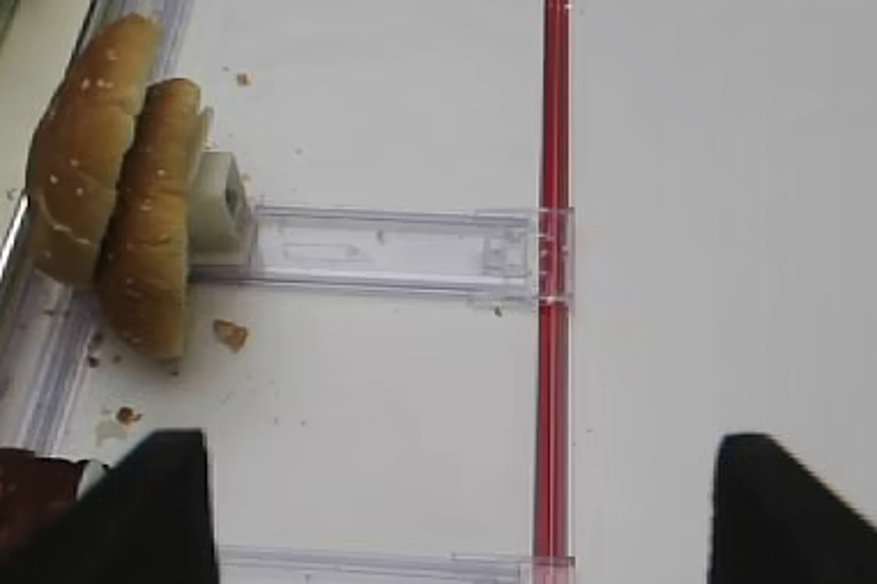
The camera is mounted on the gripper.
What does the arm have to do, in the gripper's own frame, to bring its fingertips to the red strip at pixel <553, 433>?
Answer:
0.030 m right, then 0.128 m down, then 0.213 m forward
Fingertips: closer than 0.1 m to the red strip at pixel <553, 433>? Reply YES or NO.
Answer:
NO
